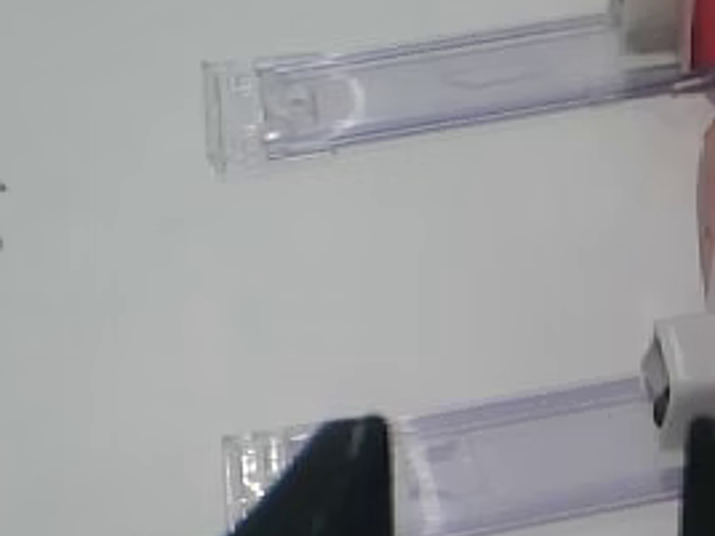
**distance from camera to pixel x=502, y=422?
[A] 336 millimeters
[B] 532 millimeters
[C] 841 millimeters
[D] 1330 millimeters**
A

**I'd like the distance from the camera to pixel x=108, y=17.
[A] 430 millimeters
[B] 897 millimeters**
A

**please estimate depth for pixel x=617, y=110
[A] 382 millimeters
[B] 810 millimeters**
A

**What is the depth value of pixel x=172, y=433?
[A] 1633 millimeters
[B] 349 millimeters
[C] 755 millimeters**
B

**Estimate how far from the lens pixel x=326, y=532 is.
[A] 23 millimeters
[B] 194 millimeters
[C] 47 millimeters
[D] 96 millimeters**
D

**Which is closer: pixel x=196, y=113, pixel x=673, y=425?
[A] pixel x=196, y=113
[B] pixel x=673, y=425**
B

